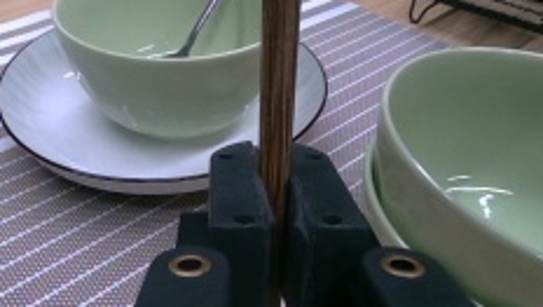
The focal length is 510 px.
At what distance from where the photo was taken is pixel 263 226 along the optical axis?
7.5 cm

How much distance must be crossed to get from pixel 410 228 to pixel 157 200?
0.13 meters

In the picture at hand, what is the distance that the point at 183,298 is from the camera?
0.200ft

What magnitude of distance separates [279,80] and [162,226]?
0.17m

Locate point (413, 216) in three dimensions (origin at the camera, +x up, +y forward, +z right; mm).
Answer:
(-18, 152, 40)

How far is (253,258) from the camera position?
0.07m

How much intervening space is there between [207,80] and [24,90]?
12.2 cm

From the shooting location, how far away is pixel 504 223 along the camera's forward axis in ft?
0.72

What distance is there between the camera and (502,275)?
13.4cm

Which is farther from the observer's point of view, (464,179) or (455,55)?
(464,179)

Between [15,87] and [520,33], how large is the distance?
0.38 metres

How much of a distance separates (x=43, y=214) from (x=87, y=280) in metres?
0.05

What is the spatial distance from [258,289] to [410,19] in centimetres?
39.9

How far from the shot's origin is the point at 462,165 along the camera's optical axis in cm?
22.4

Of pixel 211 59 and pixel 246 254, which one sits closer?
pixel 246 254

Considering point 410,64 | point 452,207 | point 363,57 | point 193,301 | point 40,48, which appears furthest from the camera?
point 363,57

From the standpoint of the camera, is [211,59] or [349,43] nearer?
[211,59]

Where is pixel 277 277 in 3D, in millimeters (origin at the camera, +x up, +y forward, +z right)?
(-22, 90, 1)

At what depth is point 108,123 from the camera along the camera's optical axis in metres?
0.28

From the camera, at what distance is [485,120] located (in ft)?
0.72

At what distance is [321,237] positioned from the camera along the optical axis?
2.97 inches

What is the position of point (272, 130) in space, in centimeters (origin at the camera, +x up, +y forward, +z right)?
(0.4, 8.4, 0.0)

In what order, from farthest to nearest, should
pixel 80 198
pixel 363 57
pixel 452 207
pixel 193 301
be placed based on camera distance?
pixel 363 57, pixel 80 198, pixel 452 207, pixel 193 301
